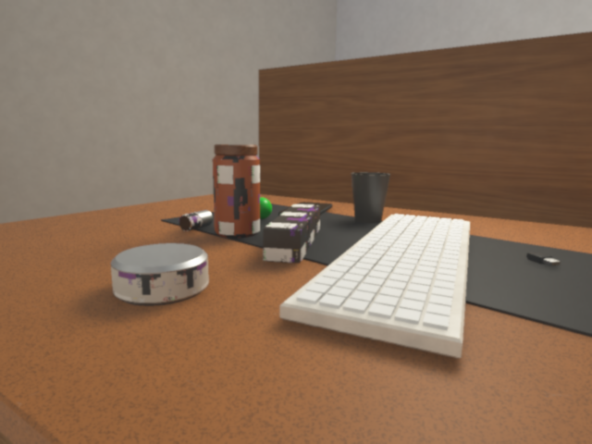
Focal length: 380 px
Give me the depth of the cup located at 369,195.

It's 25.8 inches away.

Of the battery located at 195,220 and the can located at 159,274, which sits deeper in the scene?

The battery, by depth.

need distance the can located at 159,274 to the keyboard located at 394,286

About 7.8 inches apart.

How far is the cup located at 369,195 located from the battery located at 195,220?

Looks like 11.5 inches.

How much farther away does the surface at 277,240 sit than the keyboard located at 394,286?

It's 4.5 inches deeper.

